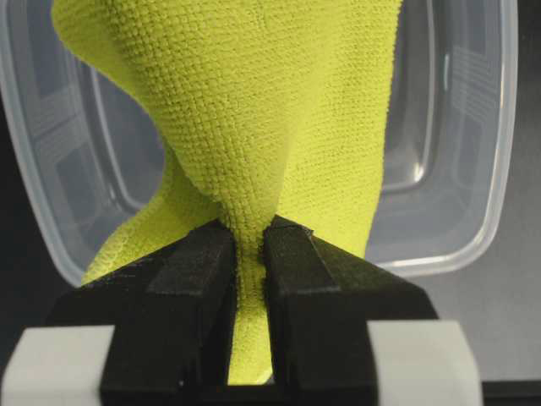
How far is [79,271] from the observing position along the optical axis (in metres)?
0.26

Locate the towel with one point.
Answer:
(246, 111)

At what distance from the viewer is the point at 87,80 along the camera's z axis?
262mm

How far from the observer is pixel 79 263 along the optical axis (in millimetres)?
263

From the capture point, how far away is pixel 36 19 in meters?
0.24

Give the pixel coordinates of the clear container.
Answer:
(456, 169)
